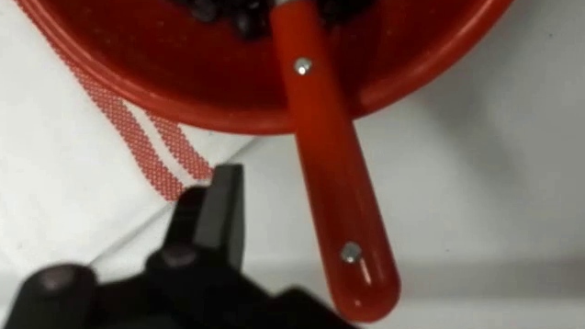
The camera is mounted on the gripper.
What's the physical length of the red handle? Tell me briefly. around 91mm
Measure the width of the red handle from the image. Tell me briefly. Around 16mm, I'd say.
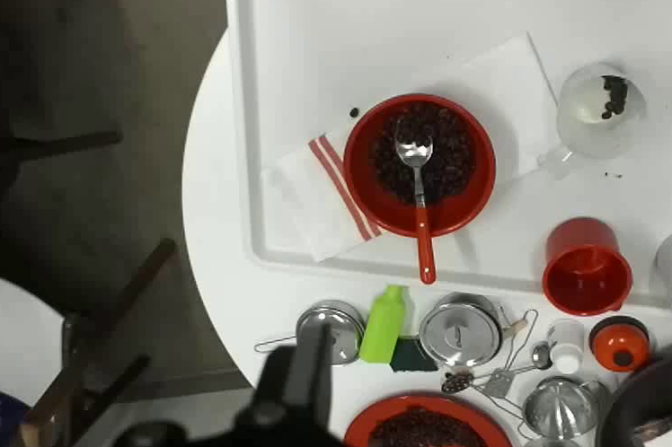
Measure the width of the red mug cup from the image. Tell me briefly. Around 90mm, I'd say.
